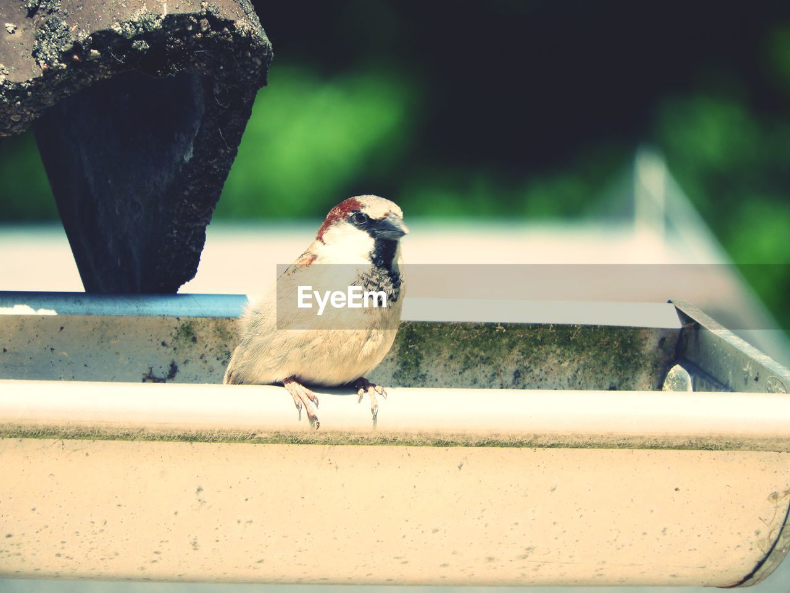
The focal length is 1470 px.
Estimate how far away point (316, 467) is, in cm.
53.7
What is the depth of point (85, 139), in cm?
66.5
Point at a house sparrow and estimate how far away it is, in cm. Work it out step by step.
Position in the image: (335, 328)
Endpoints: (281, 382), (395, 205)
Size in pixels = √((395 - 281)² + (382 - 205)²) = 211 px
Real size ≈ 9.0 cm
Depth = focal length · real size / size in pixels = 1470 · 9.0 / 211 = 62.7 cm
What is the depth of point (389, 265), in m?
0.638
